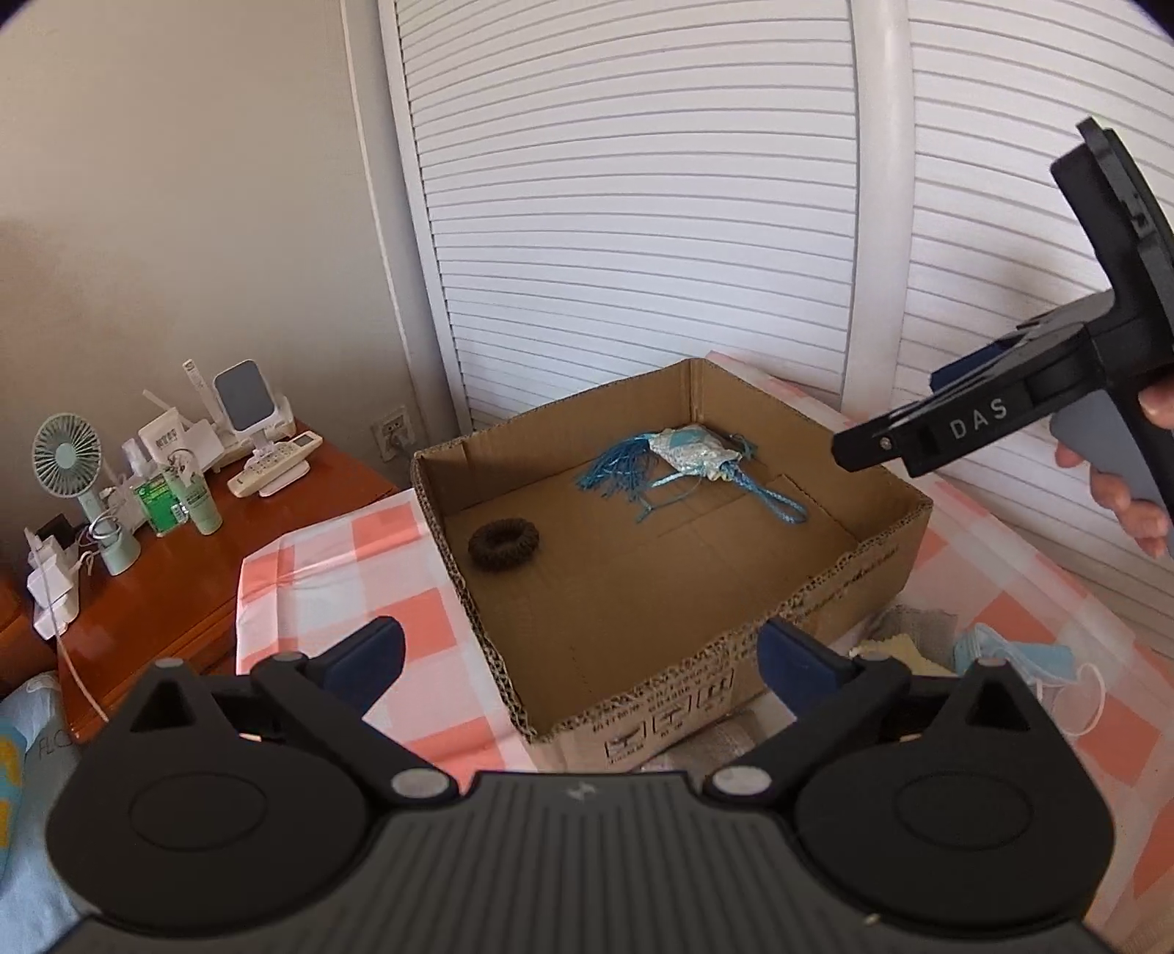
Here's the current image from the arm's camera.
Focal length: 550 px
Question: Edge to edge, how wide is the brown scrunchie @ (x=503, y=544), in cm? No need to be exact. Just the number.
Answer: 5

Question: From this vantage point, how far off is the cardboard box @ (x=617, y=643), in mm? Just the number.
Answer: 301

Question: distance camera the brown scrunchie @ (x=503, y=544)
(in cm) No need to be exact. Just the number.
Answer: 36

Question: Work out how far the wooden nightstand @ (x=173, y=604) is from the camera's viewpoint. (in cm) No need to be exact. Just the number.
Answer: 46

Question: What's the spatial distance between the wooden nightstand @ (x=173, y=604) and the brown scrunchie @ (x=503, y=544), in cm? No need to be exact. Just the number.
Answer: 40

